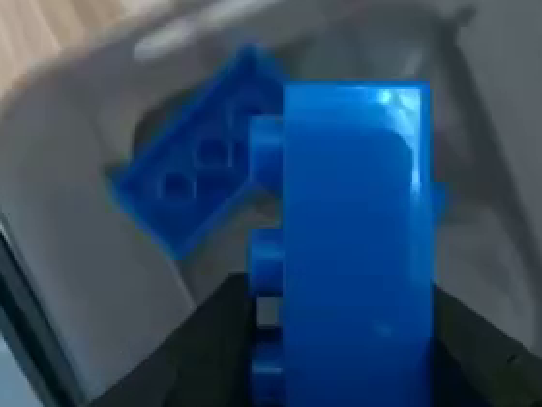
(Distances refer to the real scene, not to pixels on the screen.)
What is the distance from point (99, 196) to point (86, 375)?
0.232 feet

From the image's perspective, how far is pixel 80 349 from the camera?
9.42 inches

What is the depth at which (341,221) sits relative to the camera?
0.268ft

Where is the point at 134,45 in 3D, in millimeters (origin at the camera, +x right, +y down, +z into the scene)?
(-48, -55, 218)

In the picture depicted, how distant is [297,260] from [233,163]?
0.118m

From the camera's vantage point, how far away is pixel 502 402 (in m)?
0.063

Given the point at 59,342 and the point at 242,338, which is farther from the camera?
the point at 59,342

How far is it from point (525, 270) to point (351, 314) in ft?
0.528

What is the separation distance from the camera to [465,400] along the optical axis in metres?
0.068

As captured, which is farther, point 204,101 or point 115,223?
point 115,223

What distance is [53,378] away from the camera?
24.2 cm

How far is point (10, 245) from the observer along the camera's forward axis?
0.769 feet

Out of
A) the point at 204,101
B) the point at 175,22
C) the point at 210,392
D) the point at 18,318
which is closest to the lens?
the point at 210,392

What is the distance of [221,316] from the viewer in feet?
0.282

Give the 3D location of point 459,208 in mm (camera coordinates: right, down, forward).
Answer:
(65, 2, 219)

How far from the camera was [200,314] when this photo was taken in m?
0.086

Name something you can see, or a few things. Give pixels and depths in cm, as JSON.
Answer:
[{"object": "blue block", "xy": [357, 260], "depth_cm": 8.1}]

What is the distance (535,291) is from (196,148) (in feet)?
0.421
